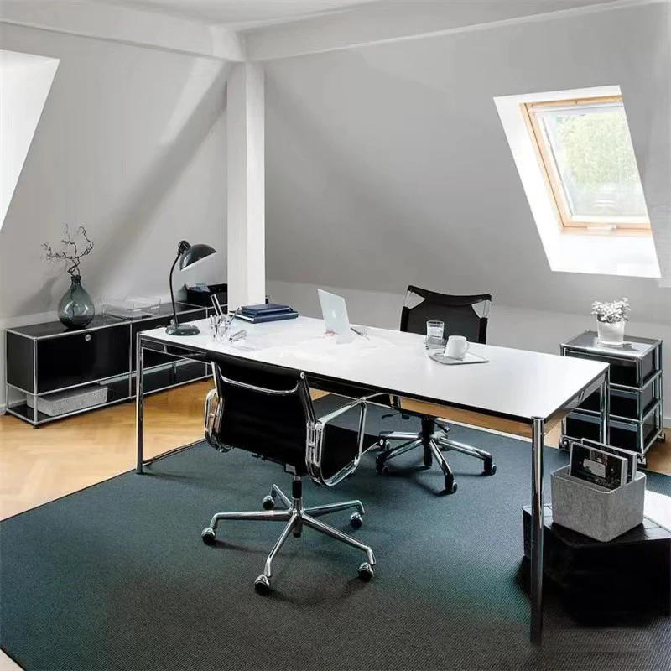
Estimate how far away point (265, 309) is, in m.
4.258
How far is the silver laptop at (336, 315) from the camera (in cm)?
369.5
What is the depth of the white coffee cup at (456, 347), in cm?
336.1
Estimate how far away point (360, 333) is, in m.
3.930
